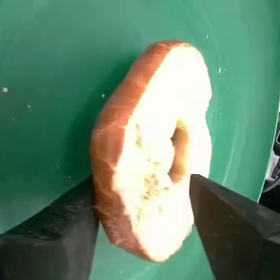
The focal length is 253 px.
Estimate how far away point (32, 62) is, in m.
0.094
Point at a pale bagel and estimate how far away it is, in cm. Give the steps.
Pixel: (156, 148)
Edge pixels: (151, 45), (151, 260)
Apparent span = 260 - 45 = 215 px
Actual span ≈ 9.1 cm
Depth = focal length · actual span / apparent span = 253 · 9.1 / 215 = 10.7 cm
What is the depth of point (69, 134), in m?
0.115
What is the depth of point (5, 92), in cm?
8.9
